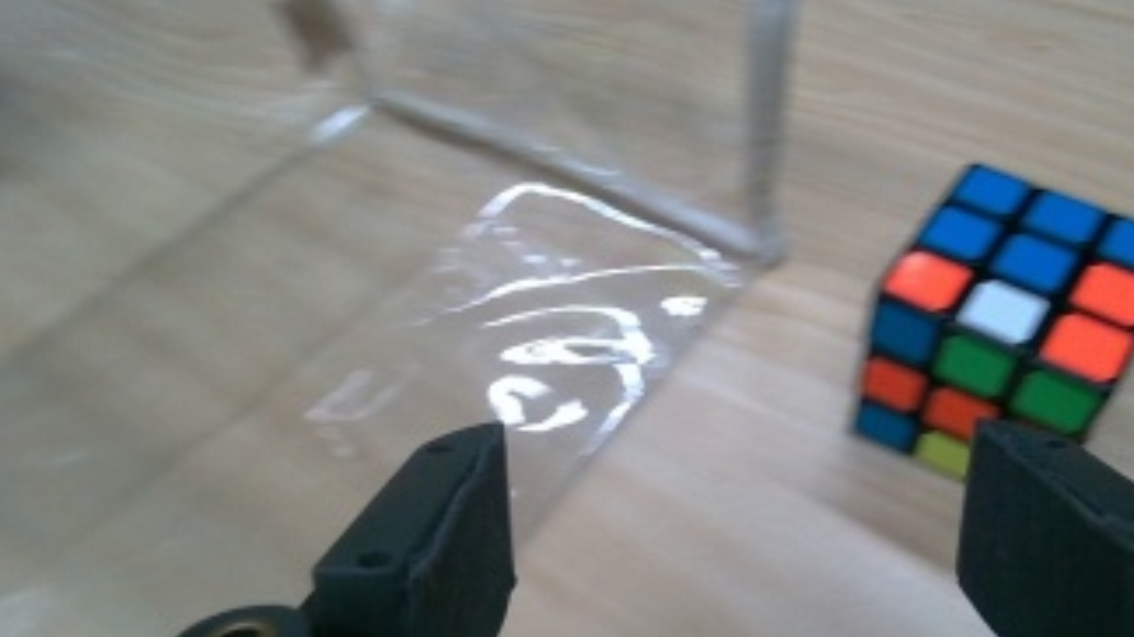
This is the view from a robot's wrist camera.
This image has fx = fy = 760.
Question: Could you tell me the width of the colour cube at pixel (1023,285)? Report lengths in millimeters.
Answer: 54mm.

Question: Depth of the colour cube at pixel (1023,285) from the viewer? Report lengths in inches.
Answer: 7.0in.

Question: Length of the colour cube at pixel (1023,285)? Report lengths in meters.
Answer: 0.075m.

